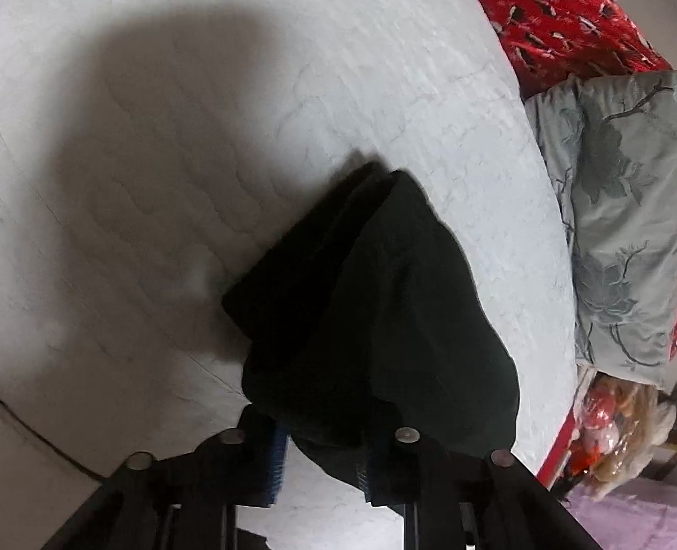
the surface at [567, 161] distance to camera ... 32.2 centimetres
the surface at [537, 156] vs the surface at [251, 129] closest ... the surface at [251, 129]
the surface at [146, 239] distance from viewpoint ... 8.7 centimetres
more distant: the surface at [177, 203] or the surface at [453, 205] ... the surface at [453, 205]
